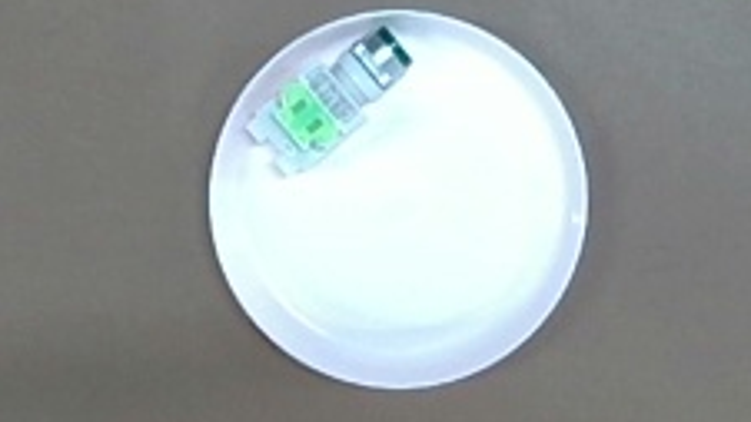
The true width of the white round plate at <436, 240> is 7 inches.
